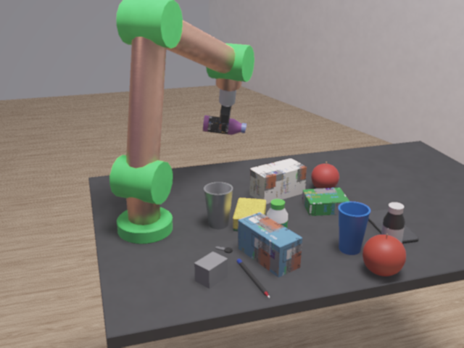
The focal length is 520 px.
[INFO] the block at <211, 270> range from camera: 99.4 cm
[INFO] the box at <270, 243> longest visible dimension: 16.0 cm
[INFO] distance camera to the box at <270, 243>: 103.5 cm
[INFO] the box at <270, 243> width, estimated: 9.3 cm
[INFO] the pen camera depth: 102.5 cm
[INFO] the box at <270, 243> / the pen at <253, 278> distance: 7.5 cm
